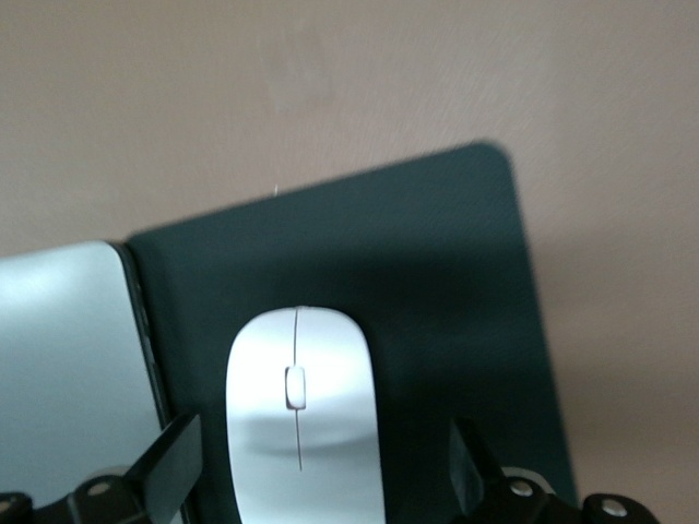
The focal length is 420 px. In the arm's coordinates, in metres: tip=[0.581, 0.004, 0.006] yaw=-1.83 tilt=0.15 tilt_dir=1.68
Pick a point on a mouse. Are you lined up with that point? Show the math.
Mouse: pixel (300, 419)
Going straight down, the gripper lands at: (326, 426)
Error right in the picture ≈ -0.006 m
Error up in the picture ≈ 0.008 m
Picture right, in the arm's axes = (cos(yaw), sin(yaw)) = (cos(-1.83), sin(-1.83)) = (-0.256, -0.967)
Picture up, in the arm's axes = (-sin(yaw), cos(yaw)) = (0.967, -0.256)
Move = error right * picture right + error up * picture up = -0.006 * (-0.256, -0.967) + 0.008 * (0.967, -0.256) = (0.009, 0.004) m
Goal = tip + move = (0.581, 0.004) + (0.009, 0.004) = (0.590, 0.008) m
Length of the move = sqrt(0.009^2 + 0.004^2) = 0.010 m
Lined up (within 0.02 m)? 0.010 < 0.02, so yes
